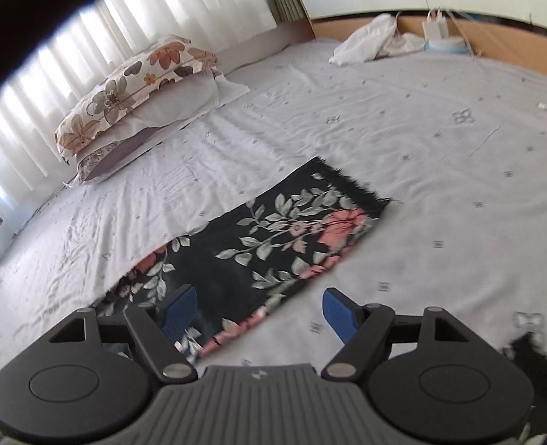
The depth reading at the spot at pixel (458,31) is 0.56 metres.
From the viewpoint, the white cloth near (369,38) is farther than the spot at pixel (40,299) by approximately 0.19 metres.
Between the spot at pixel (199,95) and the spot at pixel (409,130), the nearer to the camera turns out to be the spot at pixel (409,130).
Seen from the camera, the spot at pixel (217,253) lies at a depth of 0.41 metres.
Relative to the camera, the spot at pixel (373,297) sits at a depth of 0.28 metres.
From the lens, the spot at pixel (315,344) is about 0.27 metres away.
